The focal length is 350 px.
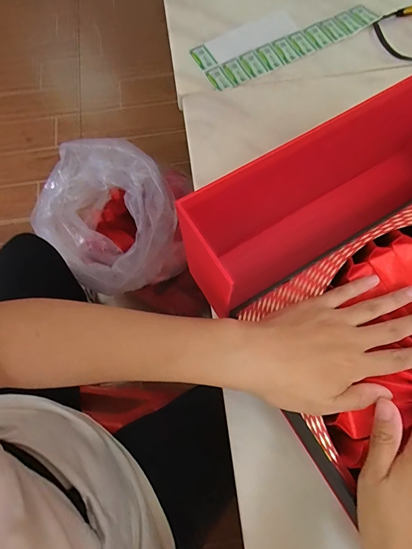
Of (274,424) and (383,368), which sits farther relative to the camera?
(274,424)

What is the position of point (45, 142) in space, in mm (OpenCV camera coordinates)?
(-618, -509, 1331)

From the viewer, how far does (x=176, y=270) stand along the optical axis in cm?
89.4

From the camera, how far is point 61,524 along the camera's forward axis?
0.919ft

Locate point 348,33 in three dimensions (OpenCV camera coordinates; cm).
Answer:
(20.6, -34.8, 48.9)

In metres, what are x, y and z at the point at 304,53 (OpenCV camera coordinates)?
(0.141, -0.316, 0.485)

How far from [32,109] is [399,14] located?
1.303 metres

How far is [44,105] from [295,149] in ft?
4.563

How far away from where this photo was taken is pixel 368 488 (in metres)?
0.237

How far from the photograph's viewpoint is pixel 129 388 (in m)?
0.899

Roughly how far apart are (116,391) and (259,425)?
25.58 inches

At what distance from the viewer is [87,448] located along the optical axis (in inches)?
16.55

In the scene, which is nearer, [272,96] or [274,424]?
[274,424]

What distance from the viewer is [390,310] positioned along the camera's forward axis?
29.0cm

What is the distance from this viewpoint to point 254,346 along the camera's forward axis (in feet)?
0.812

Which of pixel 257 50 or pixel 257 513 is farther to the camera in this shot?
pixel 257 50

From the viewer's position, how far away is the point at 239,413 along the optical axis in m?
0.332

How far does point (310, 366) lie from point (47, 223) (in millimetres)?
803

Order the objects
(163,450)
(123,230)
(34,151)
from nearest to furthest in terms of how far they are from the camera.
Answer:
(163,450) → (123,230) → (34,151)

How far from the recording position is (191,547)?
0.499 m

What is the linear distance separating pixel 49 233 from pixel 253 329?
0.756m

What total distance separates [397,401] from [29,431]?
1.262 feet

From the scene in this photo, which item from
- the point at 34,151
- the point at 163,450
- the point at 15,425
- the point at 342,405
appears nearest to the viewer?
the point at 342,405
